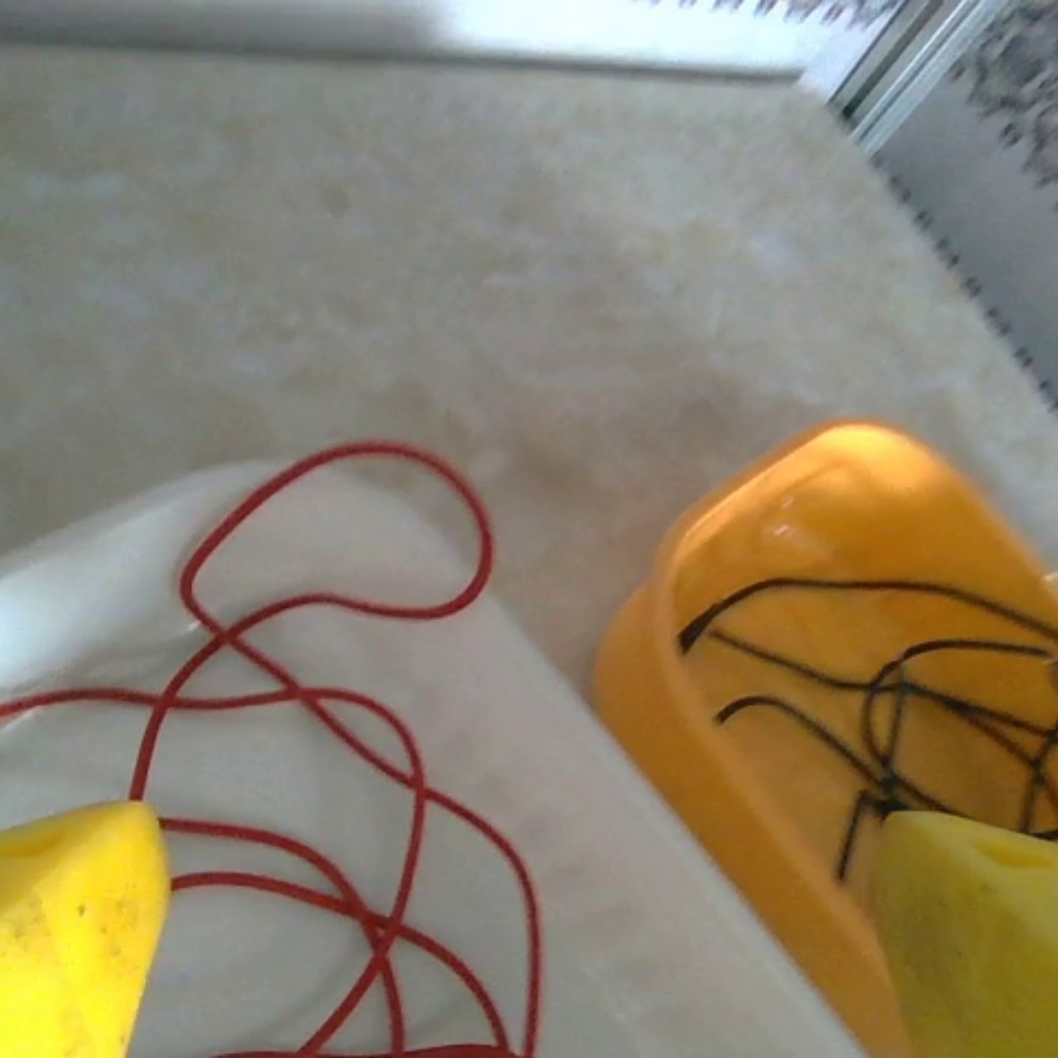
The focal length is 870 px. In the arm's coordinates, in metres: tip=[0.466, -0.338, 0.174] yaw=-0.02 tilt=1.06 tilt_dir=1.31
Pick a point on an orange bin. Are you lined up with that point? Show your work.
Orange bin: at (843, 649)
Where the gripper would land if lowered vertically: (269, 973)
Offset right in the image ≈ 0.198 m
Offset up in the image ≈ 0.120 m
Image right, in the arm's axes = (cos(yaw), sin(yaw)) = (cos(-0.02), sin(-0.02)) = (1.000, -0.020)
Image up, in the arm's axes = (-sin(yaw), cos(yaw)) = (0.020, 1.000)
Move = offset right × image right + offset up × image up = 0.198 × (1.000, -0.020) + 0.120 × (0.020, 1.000) = (0.200, 0.116) m
Target = tip + move = (0.466, -0.338) + (0.200, 0.116) = (0.666, -0.222) m
Distance to move = √(0.200² + 0.116²) = 0.231 m
Lined up (within 0.02 m)? 0.231 ≥ 0.02, so no
